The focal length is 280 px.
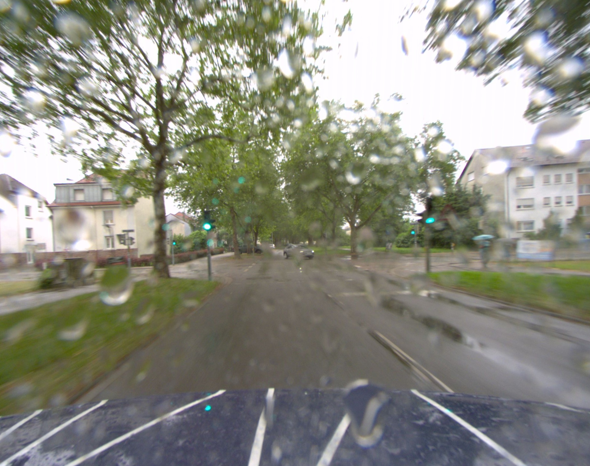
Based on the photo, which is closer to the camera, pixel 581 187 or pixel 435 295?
pixel 435 295

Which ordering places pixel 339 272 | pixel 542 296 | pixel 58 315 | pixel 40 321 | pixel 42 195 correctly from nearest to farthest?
pixel 40 321 → pixel 58 315 → pixel 542 296 → pixel 339 272 → pixel 42 195

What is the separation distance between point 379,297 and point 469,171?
46833 millimetres

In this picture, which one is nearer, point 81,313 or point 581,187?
point 81,313

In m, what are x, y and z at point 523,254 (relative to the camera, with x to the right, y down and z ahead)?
(12.74, 1.29, 16.86)

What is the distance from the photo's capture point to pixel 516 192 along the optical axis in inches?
1504

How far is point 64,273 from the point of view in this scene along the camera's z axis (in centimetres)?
1281

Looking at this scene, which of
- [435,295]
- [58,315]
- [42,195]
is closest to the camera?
[58,315]

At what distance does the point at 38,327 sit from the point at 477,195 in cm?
4269

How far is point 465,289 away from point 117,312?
987 centimetres

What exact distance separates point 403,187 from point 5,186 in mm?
47599

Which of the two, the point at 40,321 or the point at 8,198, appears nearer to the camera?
the point at 40,321

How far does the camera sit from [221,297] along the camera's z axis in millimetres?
9260

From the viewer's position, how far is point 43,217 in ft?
122

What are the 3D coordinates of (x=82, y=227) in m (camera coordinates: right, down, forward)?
(-25.37, -0.66, 30.94)

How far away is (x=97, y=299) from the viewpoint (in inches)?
331

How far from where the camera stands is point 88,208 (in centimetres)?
3109

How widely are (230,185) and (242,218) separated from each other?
15438 millimetres

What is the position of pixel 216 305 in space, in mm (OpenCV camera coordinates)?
(-2360, 2143, 7918)

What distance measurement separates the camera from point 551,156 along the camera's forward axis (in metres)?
39.5

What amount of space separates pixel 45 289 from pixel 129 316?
10.3 meters

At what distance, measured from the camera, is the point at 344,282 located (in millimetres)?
11908

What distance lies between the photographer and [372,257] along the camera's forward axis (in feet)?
99.5
